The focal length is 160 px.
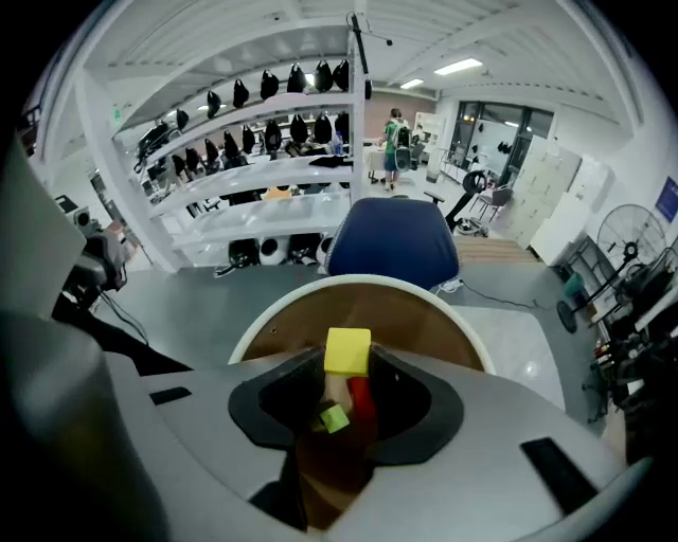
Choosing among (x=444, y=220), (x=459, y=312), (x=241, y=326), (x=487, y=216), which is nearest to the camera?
(x=459, y=312)

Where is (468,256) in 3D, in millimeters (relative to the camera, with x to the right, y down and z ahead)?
(1433, -158, 1631)

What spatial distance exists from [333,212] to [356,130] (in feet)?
2.15

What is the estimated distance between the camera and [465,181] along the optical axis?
870 mm

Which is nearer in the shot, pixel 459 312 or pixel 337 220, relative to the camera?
pixel 459 312

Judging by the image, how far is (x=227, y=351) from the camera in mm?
869

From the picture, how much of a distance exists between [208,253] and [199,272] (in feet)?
0.91

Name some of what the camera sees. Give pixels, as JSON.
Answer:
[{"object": "red block", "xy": [361, 399]}, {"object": "yellow block", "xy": [348, 350]}, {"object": "green block", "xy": [335, 419]}]

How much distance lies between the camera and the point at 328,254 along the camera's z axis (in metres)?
0.50

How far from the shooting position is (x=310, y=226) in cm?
112.8

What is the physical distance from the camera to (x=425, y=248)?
1.607 ft

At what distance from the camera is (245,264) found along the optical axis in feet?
4.48

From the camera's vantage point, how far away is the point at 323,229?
1124 mm

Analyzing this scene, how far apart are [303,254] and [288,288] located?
0.38 metres

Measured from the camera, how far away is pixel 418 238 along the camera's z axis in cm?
48.1

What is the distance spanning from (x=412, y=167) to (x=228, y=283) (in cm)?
399.8

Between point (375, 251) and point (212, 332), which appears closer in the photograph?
point (375, 251)

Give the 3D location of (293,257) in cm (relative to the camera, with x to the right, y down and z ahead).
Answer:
(-49.5, -11.4, 143.7)
